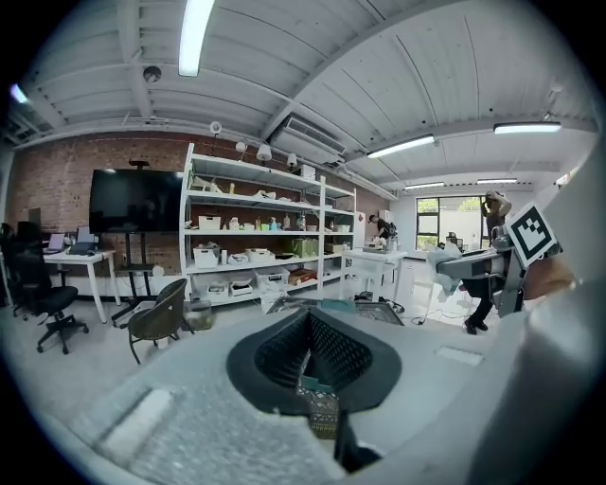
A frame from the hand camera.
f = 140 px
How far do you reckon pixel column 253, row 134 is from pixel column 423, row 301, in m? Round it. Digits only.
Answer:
4.17
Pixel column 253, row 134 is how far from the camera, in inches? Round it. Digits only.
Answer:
90
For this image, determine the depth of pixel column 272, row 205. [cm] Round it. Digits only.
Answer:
203
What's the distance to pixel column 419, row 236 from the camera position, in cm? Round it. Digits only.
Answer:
511
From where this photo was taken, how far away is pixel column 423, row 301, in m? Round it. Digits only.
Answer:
1.80
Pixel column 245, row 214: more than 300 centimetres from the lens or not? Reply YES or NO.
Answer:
NO
